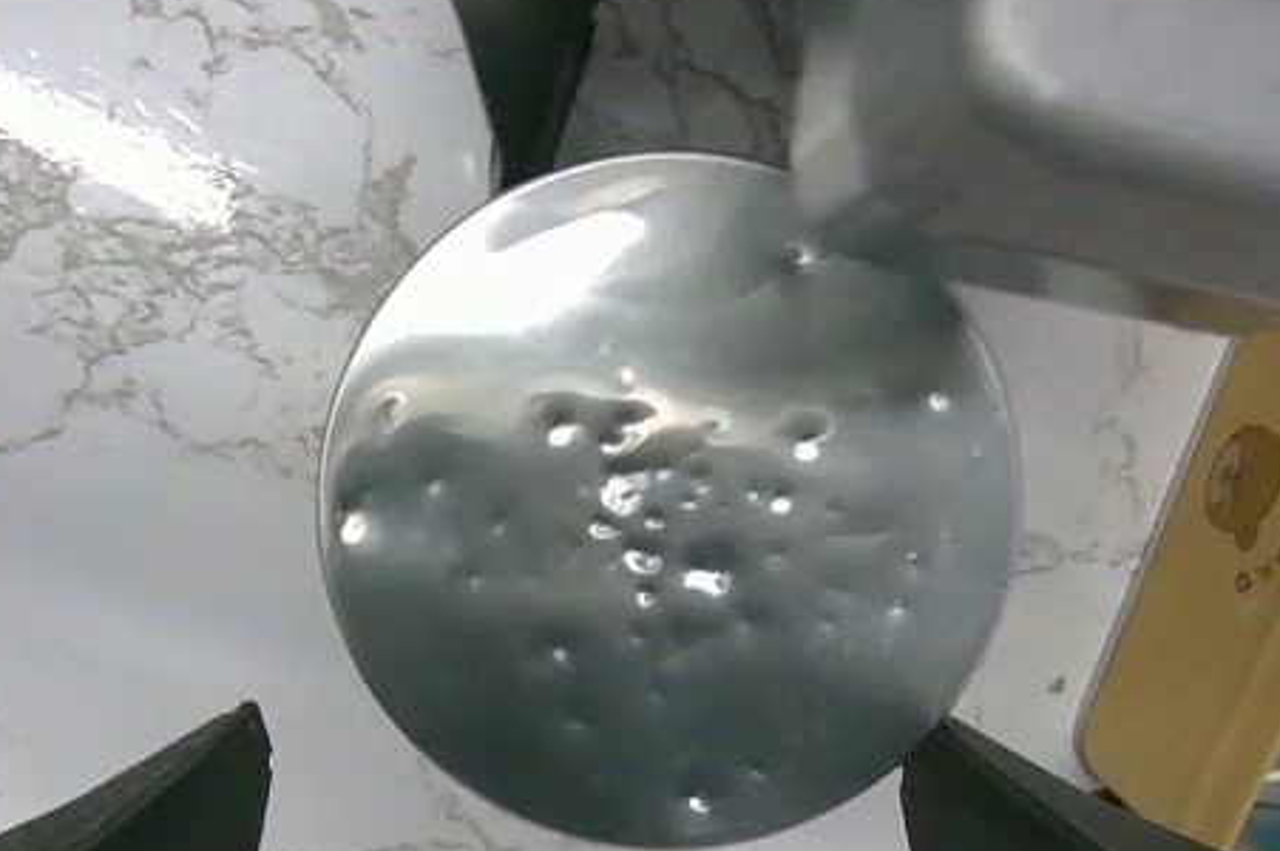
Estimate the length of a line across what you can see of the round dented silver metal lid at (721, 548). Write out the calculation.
Real size ≈ 8.5 cm
Opposite edges: (382, 309), (948, 708)
Apparent size = √((948 - 382)² + (708 - 309)²) = 693 px
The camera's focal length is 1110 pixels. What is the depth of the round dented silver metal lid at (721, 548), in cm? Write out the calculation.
Distance = focal length × real size / apparent size = 1110 × 8.5 / 693 = 13.6 cm
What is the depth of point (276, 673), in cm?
25.1
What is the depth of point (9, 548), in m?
0.23
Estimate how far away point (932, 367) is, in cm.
12.7
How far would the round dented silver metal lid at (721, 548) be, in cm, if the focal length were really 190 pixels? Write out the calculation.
Distance = focal length × real size / apparent size = 190 × 8.5 / 693 = 2.3 cm
